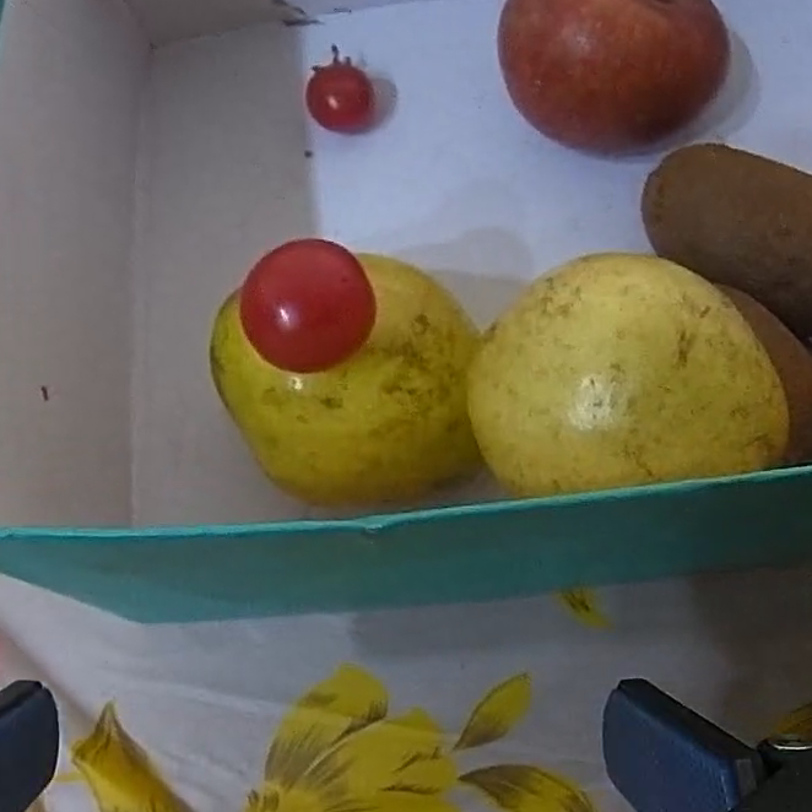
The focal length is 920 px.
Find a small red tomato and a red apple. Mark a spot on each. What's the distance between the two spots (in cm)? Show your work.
Small red tomato: at (307, 292), depth ~ 17.4 cm
Red apple: at (613, 43), depth ~ 21.3 cm
Difference across the image ~ 11.0 cm
Depth difference = 21.3 - 17.4 = 3.9 cm
Straight-line distance = sqrt(difference across the image**2 + depth difference**2) = sqrt(11.0**2 + 3.9**2) = 11.7 cm
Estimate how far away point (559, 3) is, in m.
0.215
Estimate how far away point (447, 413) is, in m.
0.201
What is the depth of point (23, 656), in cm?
24.6
